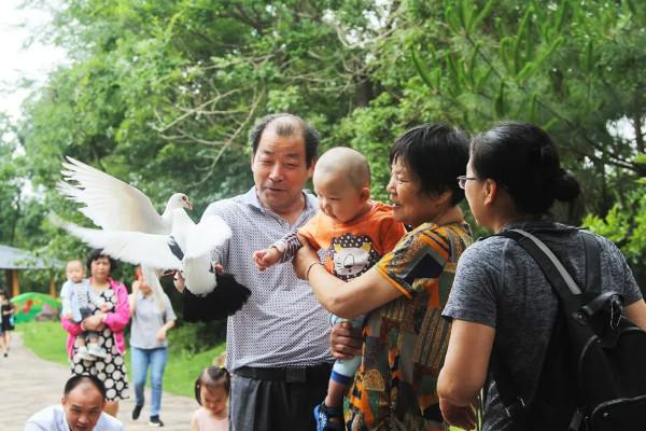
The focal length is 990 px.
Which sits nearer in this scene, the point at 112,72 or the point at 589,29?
the point at 589,29

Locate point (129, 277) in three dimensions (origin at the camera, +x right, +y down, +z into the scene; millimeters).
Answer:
(-4312, 1381, 22000)

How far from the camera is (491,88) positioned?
27.7 ft

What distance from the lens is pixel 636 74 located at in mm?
8258

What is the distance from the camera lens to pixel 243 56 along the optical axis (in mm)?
15836

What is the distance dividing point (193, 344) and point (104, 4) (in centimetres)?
774

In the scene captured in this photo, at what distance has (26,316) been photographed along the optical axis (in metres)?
40.0

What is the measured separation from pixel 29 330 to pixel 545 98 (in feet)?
95.1

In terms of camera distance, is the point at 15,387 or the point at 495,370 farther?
the point at 15,387

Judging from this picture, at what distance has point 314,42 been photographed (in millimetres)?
14930

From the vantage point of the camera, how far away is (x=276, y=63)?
15359 millimetres

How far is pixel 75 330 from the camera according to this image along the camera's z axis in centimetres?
866

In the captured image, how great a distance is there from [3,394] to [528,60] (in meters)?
9.87

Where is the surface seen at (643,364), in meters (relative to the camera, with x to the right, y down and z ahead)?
(0.79, 0.37, 2.43)

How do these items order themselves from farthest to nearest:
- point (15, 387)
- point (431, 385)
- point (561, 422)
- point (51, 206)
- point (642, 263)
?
point (51, 206) > point (15, 387) > point (642, 263) > point (431, 385) > point (561, 422)

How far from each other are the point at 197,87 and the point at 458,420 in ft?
45.9

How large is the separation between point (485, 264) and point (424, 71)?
21.2 feet

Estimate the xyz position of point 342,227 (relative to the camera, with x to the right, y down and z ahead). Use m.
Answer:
(0.06, 0.04, 3.20)

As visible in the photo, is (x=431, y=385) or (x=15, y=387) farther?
(x=15, y=387)

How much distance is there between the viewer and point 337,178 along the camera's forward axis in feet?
10.4

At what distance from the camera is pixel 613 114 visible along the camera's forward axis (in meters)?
8.32

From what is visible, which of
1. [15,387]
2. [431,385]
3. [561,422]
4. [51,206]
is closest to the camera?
[561,422]

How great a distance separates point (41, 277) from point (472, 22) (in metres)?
17.2
